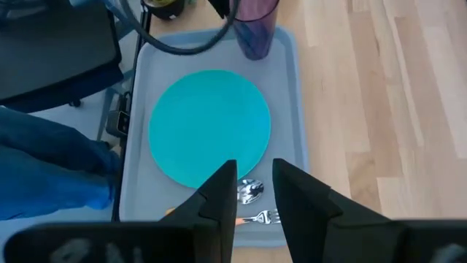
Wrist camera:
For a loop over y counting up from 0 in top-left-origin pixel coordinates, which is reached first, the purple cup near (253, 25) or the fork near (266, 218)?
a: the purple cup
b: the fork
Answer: a
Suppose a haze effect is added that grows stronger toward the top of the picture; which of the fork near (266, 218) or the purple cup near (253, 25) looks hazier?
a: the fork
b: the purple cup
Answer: b
